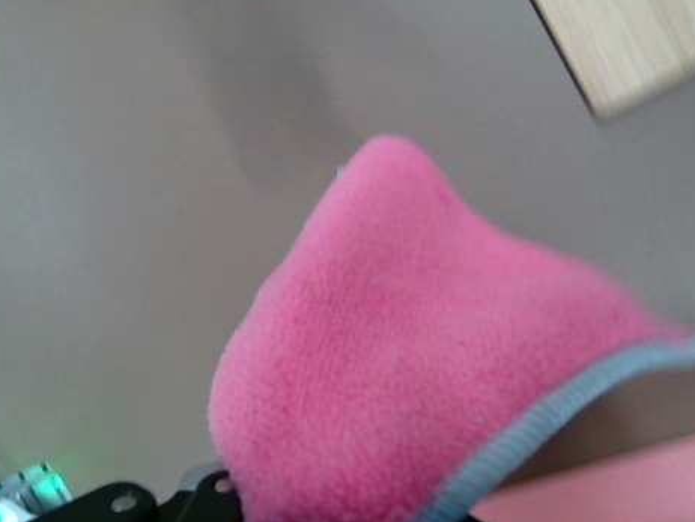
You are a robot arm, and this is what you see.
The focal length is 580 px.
How far is the spot at pixel (x=579, y=215) from where the picture was taken? -> That's 39.7 cm.
How far is the spot at pixel (x=421, y=449) from where the picture was taken? -> That's 11.0 cm.
How far is the spot at pixel (x=608, y=230) from where the picture was taken? -> That's 39.5 cm.
